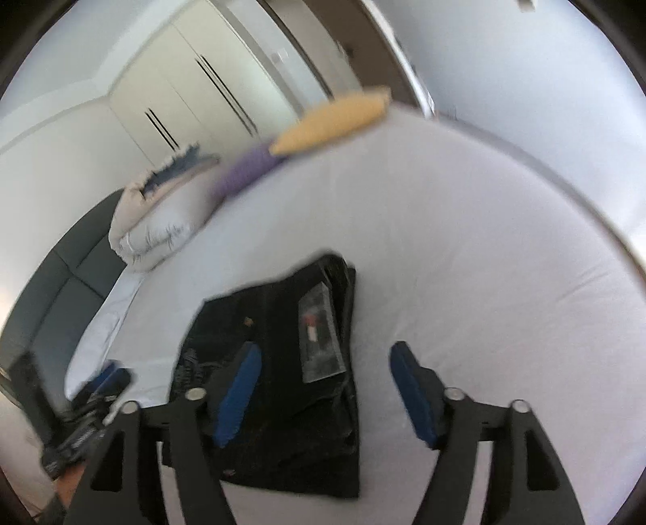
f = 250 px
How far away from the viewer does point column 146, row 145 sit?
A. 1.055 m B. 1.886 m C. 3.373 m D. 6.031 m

B

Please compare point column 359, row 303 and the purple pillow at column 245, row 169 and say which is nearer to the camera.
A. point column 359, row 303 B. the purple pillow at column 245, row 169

A

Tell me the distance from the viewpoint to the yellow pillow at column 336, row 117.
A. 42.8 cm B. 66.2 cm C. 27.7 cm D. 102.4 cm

B

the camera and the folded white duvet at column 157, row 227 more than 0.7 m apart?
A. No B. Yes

B

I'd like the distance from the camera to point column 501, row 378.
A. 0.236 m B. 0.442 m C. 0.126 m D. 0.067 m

C

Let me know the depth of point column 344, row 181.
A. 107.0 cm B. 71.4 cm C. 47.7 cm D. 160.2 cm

C

